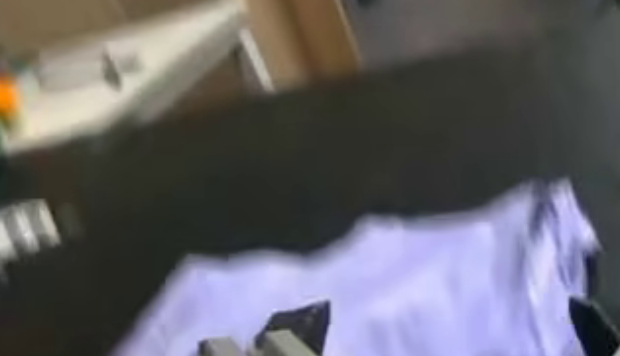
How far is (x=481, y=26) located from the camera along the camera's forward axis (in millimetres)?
3047

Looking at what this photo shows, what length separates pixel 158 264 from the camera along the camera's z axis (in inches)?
21.64

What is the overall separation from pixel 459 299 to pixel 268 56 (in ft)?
7.00

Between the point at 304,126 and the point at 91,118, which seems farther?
the point at 91,118

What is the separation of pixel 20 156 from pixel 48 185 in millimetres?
189

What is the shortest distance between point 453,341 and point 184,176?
1.398 ft

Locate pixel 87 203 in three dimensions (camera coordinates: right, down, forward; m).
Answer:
(-0.226, 0.026, 0.721)

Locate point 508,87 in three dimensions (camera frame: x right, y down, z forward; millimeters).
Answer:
(175, -79, 548)

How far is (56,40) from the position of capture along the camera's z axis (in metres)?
2.63

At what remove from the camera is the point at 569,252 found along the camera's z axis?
326mm

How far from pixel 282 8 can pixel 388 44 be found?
3.158ft

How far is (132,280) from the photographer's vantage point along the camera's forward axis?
21.45 inches

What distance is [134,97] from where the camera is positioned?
1.10m

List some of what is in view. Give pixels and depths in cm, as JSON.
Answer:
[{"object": "T-shirt", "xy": [380, 282], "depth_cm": 36.4}]

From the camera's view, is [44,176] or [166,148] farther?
[44,176]

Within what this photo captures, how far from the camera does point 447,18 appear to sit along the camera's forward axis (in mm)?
3331

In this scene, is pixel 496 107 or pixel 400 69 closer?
pixel 496 107

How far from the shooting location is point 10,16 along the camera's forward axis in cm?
260.6
